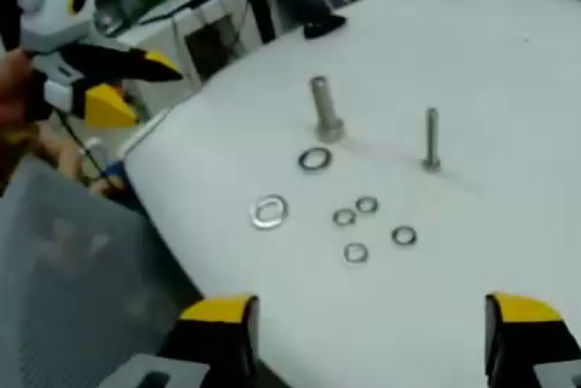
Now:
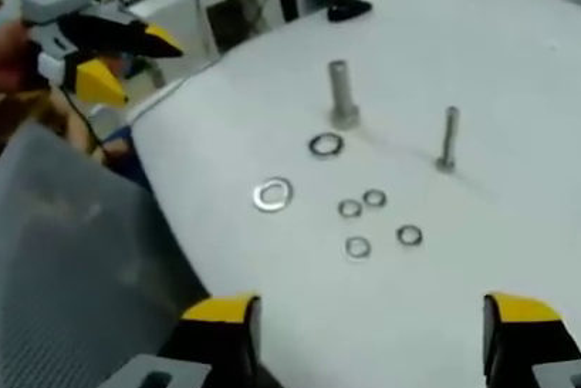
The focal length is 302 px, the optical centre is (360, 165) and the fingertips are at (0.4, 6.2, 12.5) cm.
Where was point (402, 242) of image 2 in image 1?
[398, 243]
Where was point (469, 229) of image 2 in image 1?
[461, 224]
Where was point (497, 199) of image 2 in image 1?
[485, 193]
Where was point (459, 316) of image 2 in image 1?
[458, 310]
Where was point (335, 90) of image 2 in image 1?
[319, 105]
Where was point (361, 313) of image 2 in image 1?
[364, 315]
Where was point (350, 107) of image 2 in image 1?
[334, 120]
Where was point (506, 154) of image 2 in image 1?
[489, 148]
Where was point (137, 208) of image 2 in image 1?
[139, 235]
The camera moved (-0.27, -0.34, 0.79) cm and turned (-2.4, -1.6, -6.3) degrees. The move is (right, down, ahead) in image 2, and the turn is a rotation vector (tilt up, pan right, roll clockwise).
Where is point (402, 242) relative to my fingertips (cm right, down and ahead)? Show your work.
Same point in image 1: (398, 243)
Lens distortion: small
With the camera's turn undone = (398, 243) rotated by (2.4, 1.6, 6.3) degrees = (398, 234)
Shift in y = 234 − 242 = -8 px, too small to triangulate
Depth by eye ≈ 20.9 cm
Right of the camera ≈ 3.0 cm
Down from the camera ≈ 5.5 cm
From the fingertips = (right, down, depth) − fingertips = (3.0, 5.5, 20.9) − (0.4, 6.2, 12.5) = (2.6, -0.7, 8.4) cm
Is that point where the fingertips would close? no
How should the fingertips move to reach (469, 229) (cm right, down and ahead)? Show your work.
Same point in image 1: (461, 224)
Lens distortion: small
With the camera's turn undone = (461, 224) rotated by (2.4, 1.6, 6.3) degrees = (463, 223)
Shift in x = 463 − 469 = -6 px, too small to triangulate
Depth by eye ≈ 21.0 cm
Right of the camera ≈ 8.1 cm
Down from the camera ≈ 4.7 cm
From the fingertips = (right, down, depth) − fingertips = (8.1, 4.7, 21.0) − (0.4, 6.2, 12.5) = (7.7, -1.5, 8.5) cm
Is that point where the fingertips would close? no
